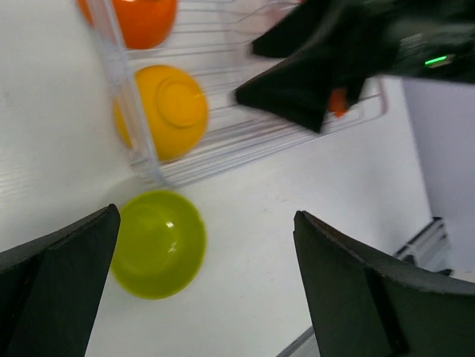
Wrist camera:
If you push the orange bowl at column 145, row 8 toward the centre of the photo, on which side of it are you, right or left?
left

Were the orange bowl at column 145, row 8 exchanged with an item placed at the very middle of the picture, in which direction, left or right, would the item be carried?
left

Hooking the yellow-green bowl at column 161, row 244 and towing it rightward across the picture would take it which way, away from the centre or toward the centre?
toward the centre

